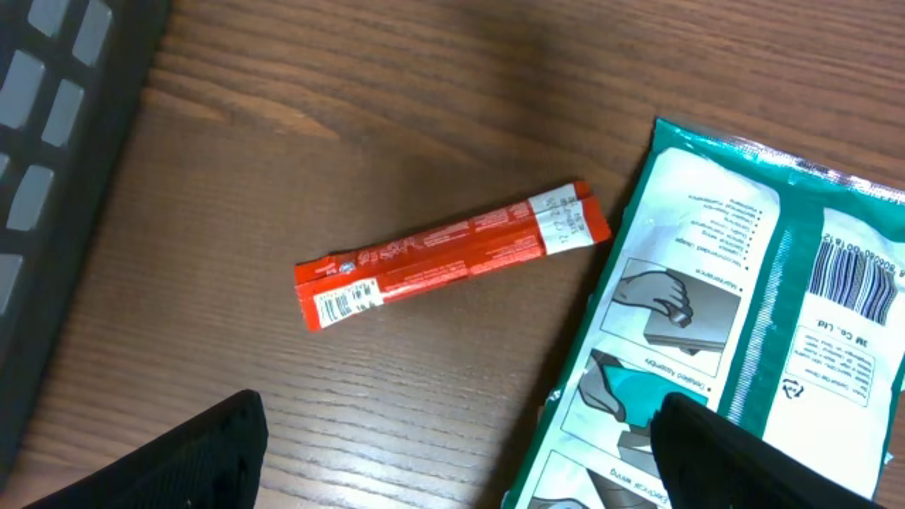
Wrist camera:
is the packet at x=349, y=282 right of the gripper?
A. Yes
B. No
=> B
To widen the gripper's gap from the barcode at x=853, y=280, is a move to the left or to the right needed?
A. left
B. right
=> A
